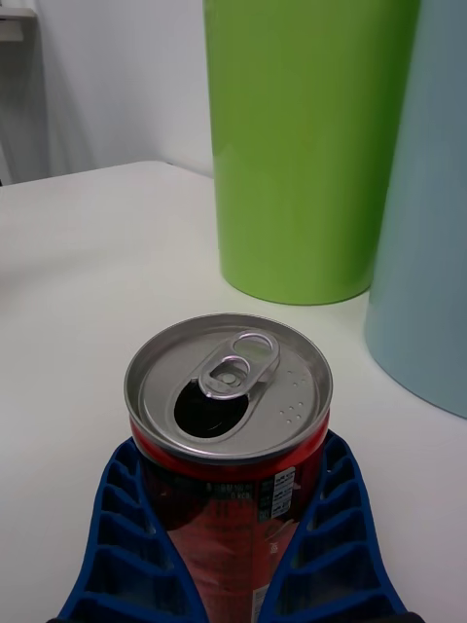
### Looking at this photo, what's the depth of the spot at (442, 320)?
19.6 cm.

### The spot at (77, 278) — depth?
36.7 cm.

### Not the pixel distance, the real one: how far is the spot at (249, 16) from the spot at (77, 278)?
25.7 cm.

